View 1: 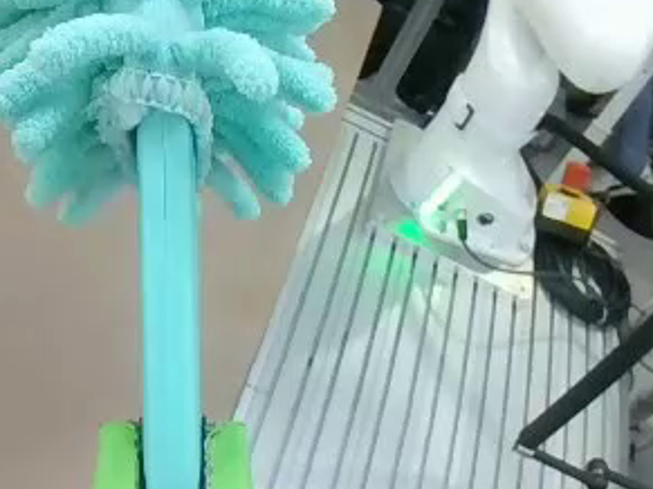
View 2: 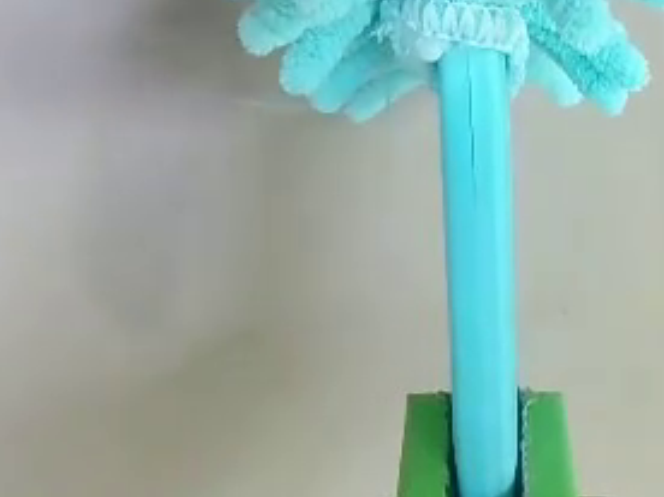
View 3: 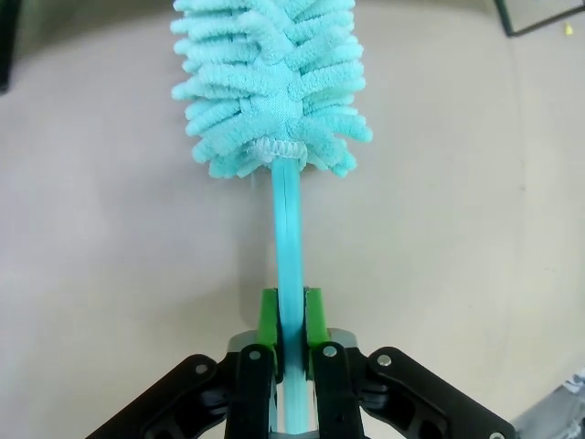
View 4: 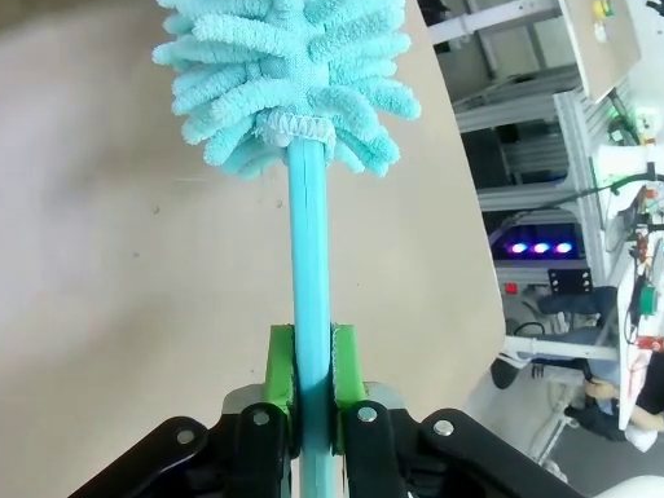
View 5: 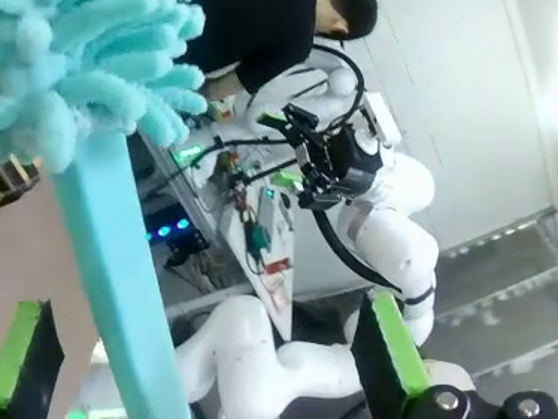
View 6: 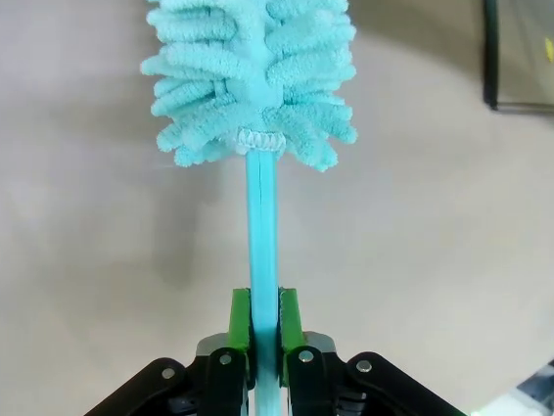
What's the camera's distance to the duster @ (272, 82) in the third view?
Looking through the camera, the duster @ (272, 82) in the third view is about 10.6 centimeters away.
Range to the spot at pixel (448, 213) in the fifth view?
The spot at pixel (448, 213) in the fifth view lies at roughly 394.4 centimeters from the camera.
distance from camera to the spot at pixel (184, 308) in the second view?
The spot at pixel (184, 308) in the second view appears at a camera distance of 22.4 centimeters.
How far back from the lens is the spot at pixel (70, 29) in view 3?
The distance from the camera to the spot at pixel (70, 29) in view 3 is 14.9 centimeters.
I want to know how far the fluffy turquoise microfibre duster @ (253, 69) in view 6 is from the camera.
The depth of the fluffy turquoise microfibre duster @ (253, 69) in view 6 is 10.4 centimeters.
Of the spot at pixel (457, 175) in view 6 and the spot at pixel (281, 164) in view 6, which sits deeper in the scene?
Of the spot at pixel (457, 175) in view 6 and the spot at pixel (281, 164) in view 6, the more distant from the viewpoint is the spot at pixel (457, 175) in view 6.
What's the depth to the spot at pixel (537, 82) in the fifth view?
The estimated depth of the spot at pixel (537, 82) in the fifth view from the camera is 329.8 centimeters.
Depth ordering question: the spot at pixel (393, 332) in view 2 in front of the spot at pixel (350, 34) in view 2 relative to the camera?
nope
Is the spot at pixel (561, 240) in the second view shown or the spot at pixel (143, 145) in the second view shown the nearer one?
Between the spot at pixel (561, 240) in the second view shown and the spot at pixel (143, 145) in the second view shown, the one more in the foreground is the spot at pixel (143, 145) in the second view shown.
